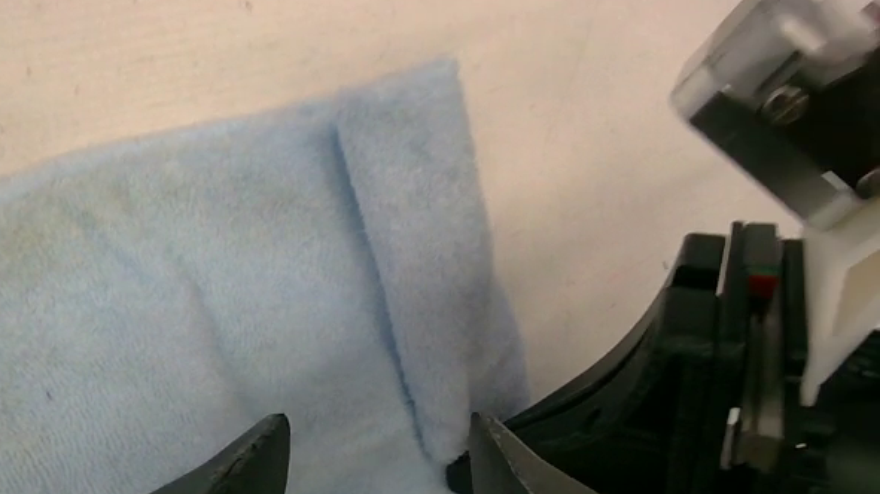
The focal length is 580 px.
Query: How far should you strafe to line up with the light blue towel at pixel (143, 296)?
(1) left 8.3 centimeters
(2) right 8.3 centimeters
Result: (1)
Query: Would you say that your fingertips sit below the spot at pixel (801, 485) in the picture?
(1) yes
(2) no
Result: (2)
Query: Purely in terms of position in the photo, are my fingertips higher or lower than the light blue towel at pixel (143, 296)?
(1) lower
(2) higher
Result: (1)
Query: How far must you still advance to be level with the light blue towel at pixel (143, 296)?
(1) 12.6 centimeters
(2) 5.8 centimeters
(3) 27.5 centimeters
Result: (2)
